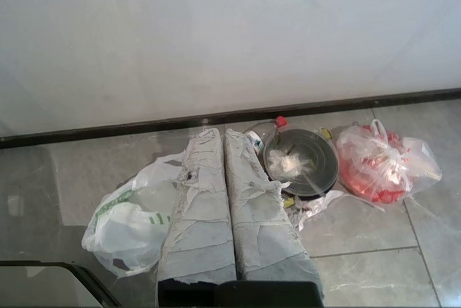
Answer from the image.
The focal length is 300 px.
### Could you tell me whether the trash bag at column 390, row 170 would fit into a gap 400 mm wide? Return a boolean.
True

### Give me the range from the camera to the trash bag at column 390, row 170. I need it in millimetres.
665

